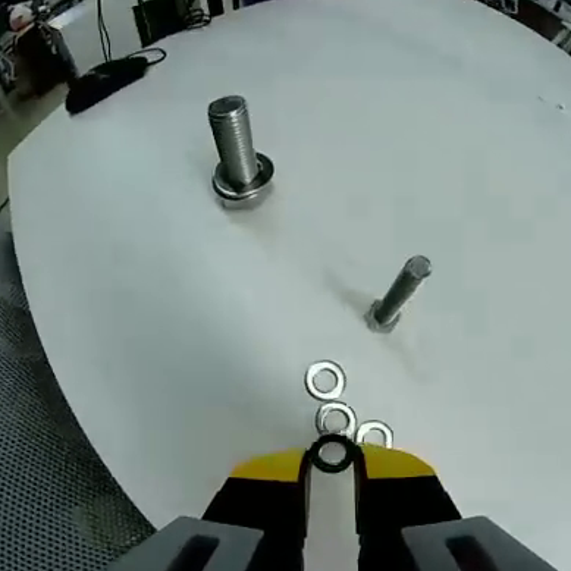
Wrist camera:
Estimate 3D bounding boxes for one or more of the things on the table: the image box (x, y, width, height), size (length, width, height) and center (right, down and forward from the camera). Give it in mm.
- silver metal bolt: [365, 255, 67, 78]; [13, 11, 60]; [45, 6, 123] mm
- silver metal bolt: [207, 95, 66, 113]; [34, 27, 66]; [-24, -64, 154] mm

